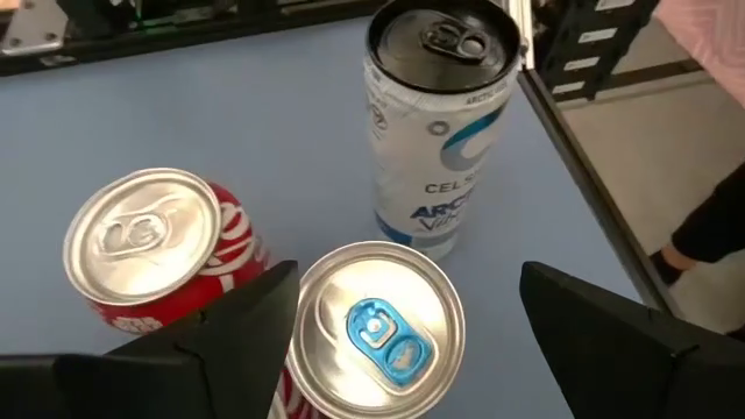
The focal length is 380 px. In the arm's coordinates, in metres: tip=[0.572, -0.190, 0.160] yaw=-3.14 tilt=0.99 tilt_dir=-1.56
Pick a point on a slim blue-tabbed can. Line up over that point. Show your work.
Slim blue-tabbed can: at (375, 322)
Going straight down, the gripper lands at: (408, 299)
Offset right in the picture ≈ -0.011 m
Offset up in the picture ≈ -0.008 m
Picture right, in the arm's axes = (cos(yaw), sin(yaw)) = (cos(-3.14), sin(-3.14)) = (-1.000, -0.002)
Picture up, in the arm's axes = (-sin(yaw), cos(yaw)) = (0.002, -1.000)
Move = offset right × picture right + offset up × picture up = -0.011 × (-1.000, -0.002) + (-0.008) × (0.002, -1.000) = (0.011, 0.008) m
Target = tip + move = (0.572, -0.190) + (0.011, 0.008) = (0.583, -0.182) m
Distance to move = √(0.011² + 0.008²) = 0.014 m
Lined up before the move (within 0.02 m)? 0.014 < 0.02, so yes
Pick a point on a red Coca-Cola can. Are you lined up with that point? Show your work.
Red Coca-Cola can: at (153, 249)
Going straight down, the gripper lands at: (408, 299)
Offset right in the picture ≈ -0.088 m
Offset up in the picture ≈ 0.017 m
Picture right, in the arm's axes = (cos(yaw), sin(yaw)) = (cos(-3.14), sin(-3.14)) = (-1.000, -0.002)
Picture up, in the arm's axes = (-sin(yaw), cos(yaw)) = (0.002, -1.000)
Move = offset right × picture right + offset up × picture up = -0.088 × (-1.000, -0.002) + 0.017 × (0.002, -1.000) = (0.088, -0.017) m
Target = tip + move = (0.572, -0.190) + (0.088, -0.017) = (0.660, -0.207) m
Distance to move = √(0.088² + (-0.017)²) = 0.090 m
Lined up (within 0.02 m)? 0.090 ≥ 0.02, so no
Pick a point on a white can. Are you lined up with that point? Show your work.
White can: at (437, 121)
Going straight down, the gripper lands at: (408, 299)
Offset right in the picture ≈ 0.011 m
Offset up in the picture ≈ 0.058 m
Picture right, in the arm's axes = (cos(yaw), sin(yaw)) = (cos(-3.14), sin(-3.14)) = (-1.000, -0.002)
Picture up, in the arm's axes = (-sin(yaw), cos(yaw)) = (0.002, -1.000)
Move = offset right × picture right + offset up × picture up = 0.011 × (-1.000, -0.002) + 0.058 × (0.002, -1.000) = (-0.011, -0.058) m
Target = tip + move = (0.572, -0.190) + (-0.011, -0.058) = (0.561, -0.248) m
Distance to move = √((-0.011)² + (-0.058)²) = 0.059 m
Lined up (within 0.02 m)? 0.059 ≥ 0.02, so no
